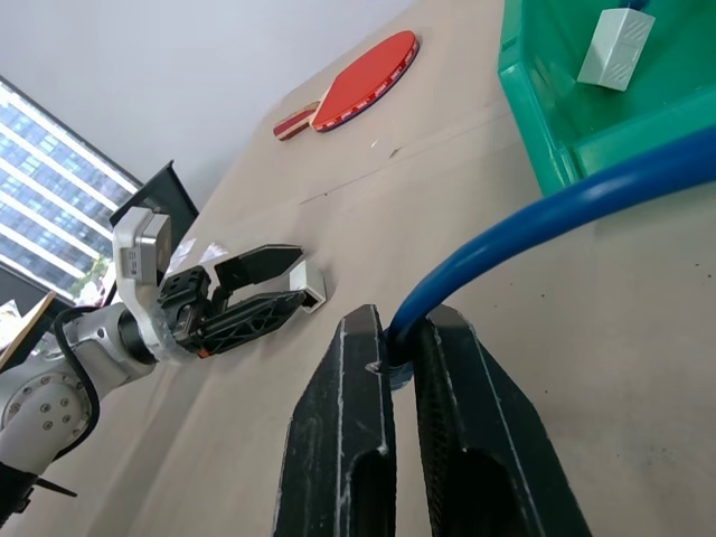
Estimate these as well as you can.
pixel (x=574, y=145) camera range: 6.7 in
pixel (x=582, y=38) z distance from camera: 9.0 in
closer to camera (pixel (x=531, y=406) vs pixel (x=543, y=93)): pixel (x=531, y=406)
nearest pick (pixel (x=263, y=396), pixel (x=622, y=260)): pixel (x=622, y=260)
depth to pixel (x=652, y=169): 2.2 in
